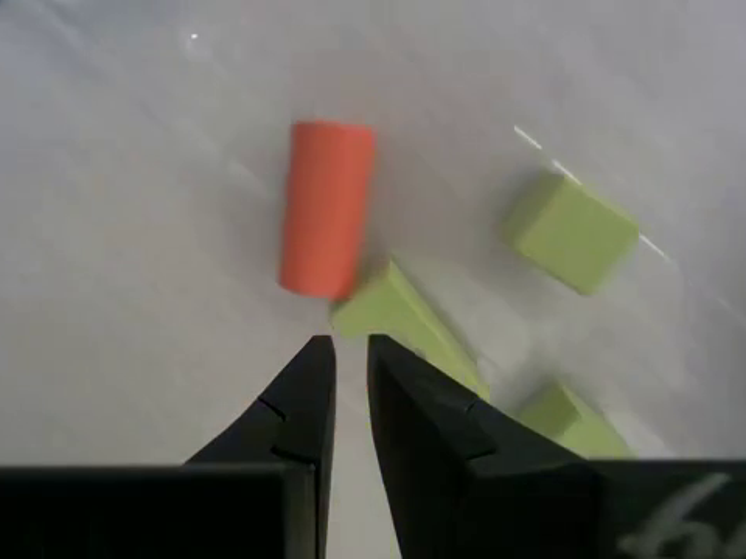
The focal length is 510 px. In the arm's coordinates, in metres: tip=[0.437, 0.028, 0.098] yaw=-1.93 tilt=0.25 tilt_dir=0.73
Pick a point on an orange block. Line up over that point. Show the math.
Orange block: at (327, 232)
Where the gripper would land: (388, 282)
Gap right in the image ≈ -0.023 m
Gap up in the image ≈ 0.016 m
Image right, in the arm's axes = (cos(yaw), sin(yaw)) = (cos(-1.93), sin(-1.93)) = (-0.352, -0.936)
Image up, in the arm's axes = (-sin(yaw), cos(yaw)) = (0.936, -0.352)
Move = gap right × image right + gap up × image up = -0.023 × (-0.352, -0.936) + 0.016 × (0.936, -0.352) = (0.023, 0.016) m
New position = tip + move = (0.437, 0.028) + (0.023, 0.016) = (0.460, 0.044) m
Length of the move = √(0.023² + 0.016²) = 0.028 m
Lined up before the move (within 0.02 m)? 0.028 ≥ 0.02, so no
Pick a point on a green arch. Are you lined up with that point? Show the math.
Green arch: at (407, 320)
Where the gripper would land: (388, 282)
Gap right in the image ≈ 0.007 m
Gap up in the image ≈ -0.013 m
Image right, in the arm's axes = (cos(yaw), sin(yaw)) = (cos(-1.93), sin(-1.93)) = (-0.352, -0.936)
Image up, in the arm's axes = (-sin(yaw), cos(yaw)) = (0.936, -0.352)
Move = gap right × image right + gap up × image up = 0.007 × (-0.352, -0.936) + (-0.013) × (0.936, -0.352) = (-0.015, -0.002) m
New position = tip + move = (0.437, 0.028) + (-0.015, -0.002) = (0.422, 0.026) m
Length of the move = √((-0.015)² + (-0.002)²) = 0.015 m
Lined up (within 0.02 m)? 0.015 < 0.02, so yes
